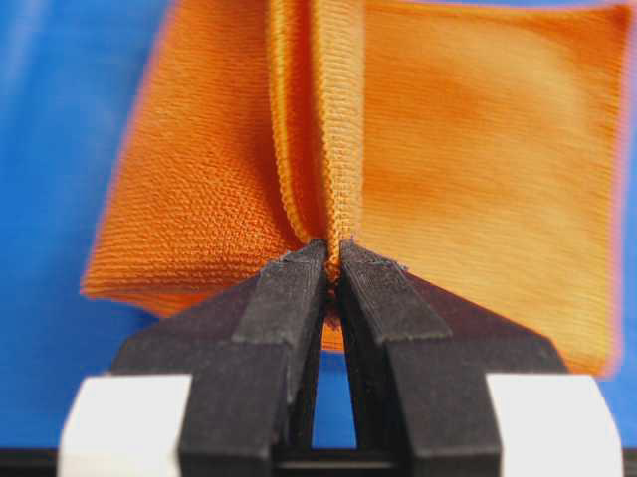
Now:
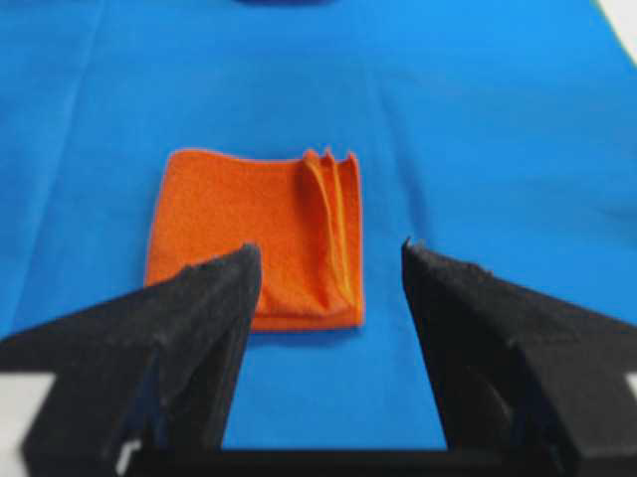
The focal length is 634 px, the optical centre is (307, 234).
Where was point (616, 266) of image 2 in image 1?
out of view
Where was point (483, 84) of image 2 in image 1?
out of view
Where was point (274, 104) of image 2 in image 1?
out of view
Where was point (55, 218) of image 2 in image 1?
[42, 79]
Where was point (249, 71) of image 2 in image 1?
out of view
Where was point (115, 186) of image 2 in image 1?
[151, 19]
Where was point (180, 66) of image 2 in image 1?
out of view
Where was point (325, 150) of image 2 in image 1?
out of view
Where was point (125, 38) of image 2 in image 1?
out of view
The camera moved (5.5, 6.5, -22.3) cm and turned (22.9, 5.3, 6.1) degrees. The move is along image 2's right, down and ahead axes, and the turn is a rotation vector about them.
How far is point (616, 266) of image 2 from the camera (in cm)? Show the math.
Match in image 1: out of view, so can't triangulate
Depth by eye ≈ 43.4 cm
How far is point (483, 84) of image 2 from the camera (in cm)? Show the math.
Match in image 1: out of view, so can't triangulate
Depth by eye ≈ 57.1 cm
